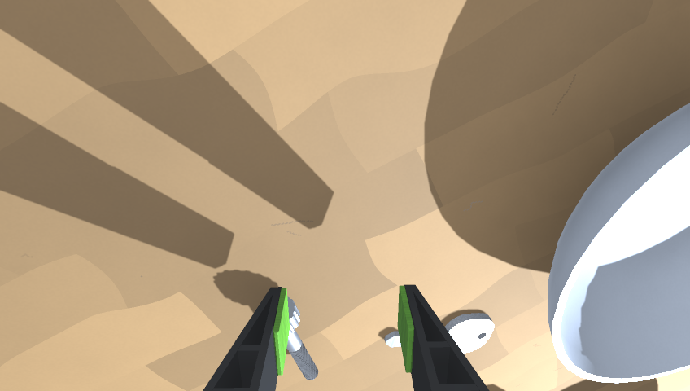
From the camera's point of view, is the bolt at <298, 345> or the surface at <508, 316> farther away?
surface at <508, 316>
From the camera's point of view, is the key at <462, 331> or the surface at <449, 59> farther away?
key at <462, 331>
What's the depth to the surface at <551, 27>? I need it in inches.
4.9
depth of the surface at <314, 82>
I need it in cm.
11.8
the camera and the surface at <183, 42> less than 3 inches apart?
nope
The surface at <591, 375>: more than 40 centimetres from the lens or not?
nope
